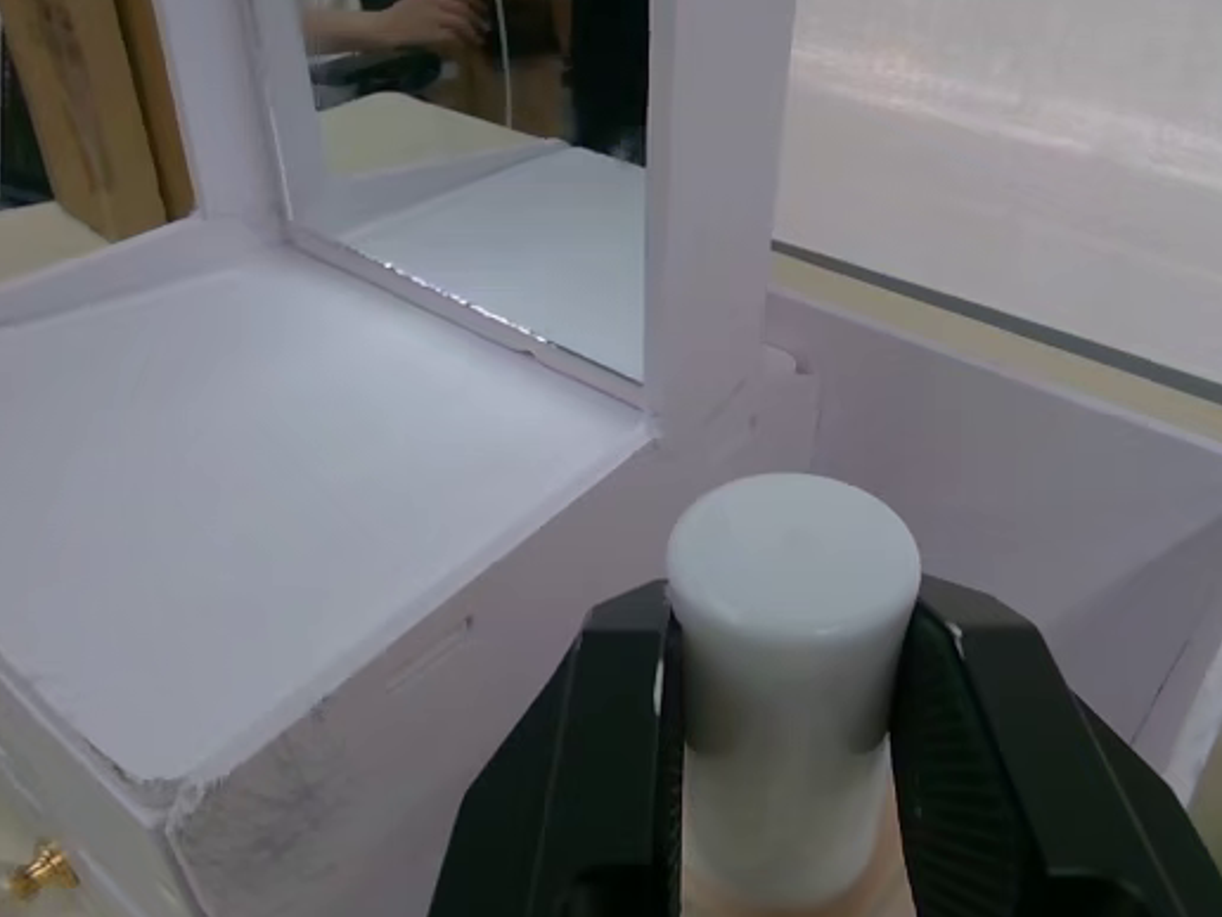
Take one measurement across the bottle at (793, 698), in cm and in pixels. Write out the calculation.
True span ≈ 4.8 cm
Edges: (793, 475), (793, 911)
Apparent span = 911 − 475 = 436 px
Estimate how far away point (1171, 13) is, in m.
0.543
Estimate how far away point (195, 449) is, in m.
0.192
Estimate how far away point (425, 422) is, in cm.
20.4
